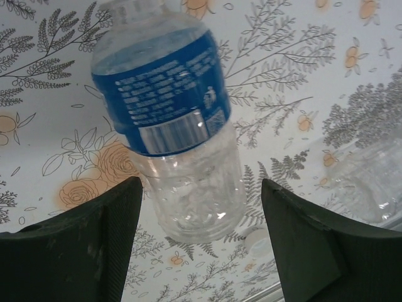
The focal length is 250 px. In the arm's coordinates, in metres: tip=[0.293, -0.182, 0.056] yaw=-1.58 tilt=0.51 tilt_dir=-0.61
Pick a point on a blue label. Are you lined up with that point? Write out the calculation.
Blue label: pixel (169, 119)
Where the gripper would land: (182, 149)
Offset right in the picture ≈ -0.018 m
Offset up in the picture ≈ 0.047 m
Picture right, in the arm's axes = (cos(yaw), sin(yaw)) = (cos(-1.58), sin(-1.58)) = (-0.009, -1.000)
Picture up, in the arm's axes = (-sin(yaw), cos(yaw)) = (1.000, -0.009)
Move = offset right · picture right + offset up · picture up = -0.018 · (-0.009, -1.000) + 0.047 · (1.000, -0.009) = (0.047, 0.018) m
New position = tip + move = (0.293, -0.182) + (0.047, 0.018) = (0.340, -0.164) m
Length of the move = √(0.047² + 0.018²) = 0.050 m
Lined up (within 0.02 m)? 0.050 ≥ 0.02, so no
